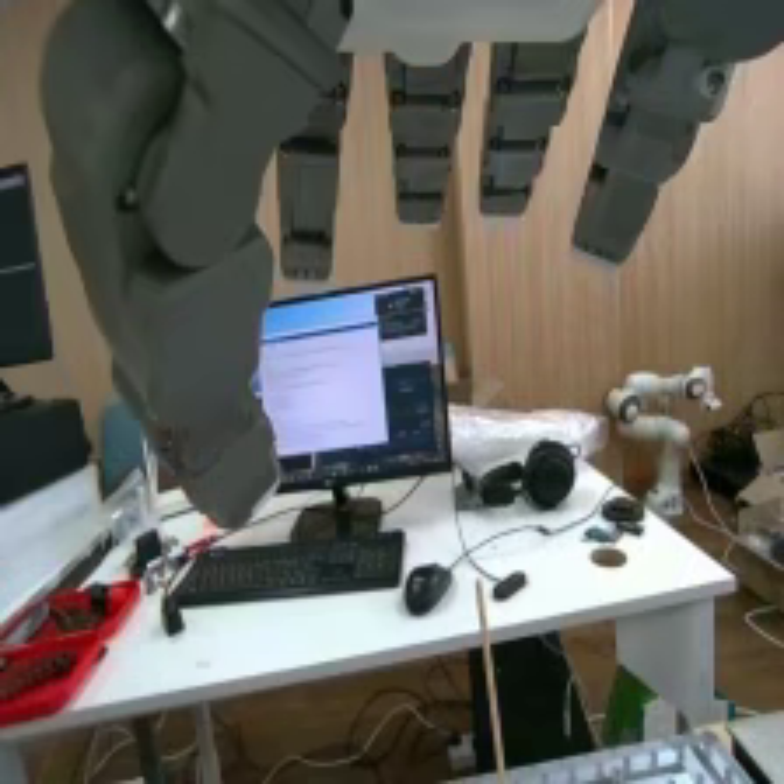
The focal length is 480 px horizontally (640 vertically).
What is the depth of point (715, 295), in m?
2.777
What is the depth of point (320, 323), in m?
1.066
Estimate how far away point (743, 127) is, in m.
2.678
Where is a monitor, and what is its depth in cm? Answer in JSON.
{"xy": [351, 386], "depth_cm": 105.9}
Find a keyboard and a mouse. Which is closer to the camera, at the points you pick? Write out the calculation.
Keyboard: pixel (222, 575), depth ~ 93.8 cm
Mouse: pixel (425, 586), depth ~ 78.1 cm
Depths: 78.1 < 93.8
Closer to the camera: mouse
